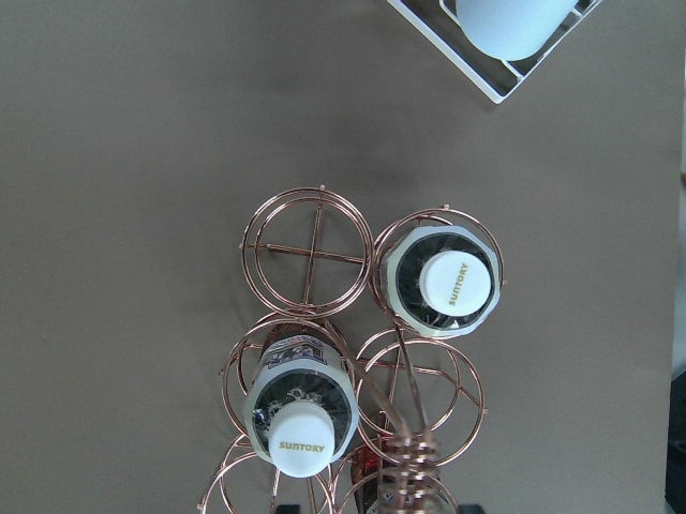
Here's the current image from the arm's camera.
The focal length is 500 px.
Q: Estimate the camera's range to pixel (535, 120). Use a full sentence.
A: Relative to the camera, pixel (535, 120) sits at a depth of 17.7in.
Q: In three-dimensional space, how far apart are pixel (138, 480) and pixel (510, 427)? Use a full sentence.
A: The distance from pixel (138, 480) to pixel (510, 427) is 13.1in.
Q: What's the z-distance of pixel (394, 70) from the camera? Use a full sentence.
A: Relative to the camera, pixel (394, 70) sits at a depth of 17.5in.
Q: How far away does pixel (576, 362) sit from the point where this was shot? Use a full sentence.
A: Relative to the camera, pixel (576, 362) sits at a depth of 17.7in.
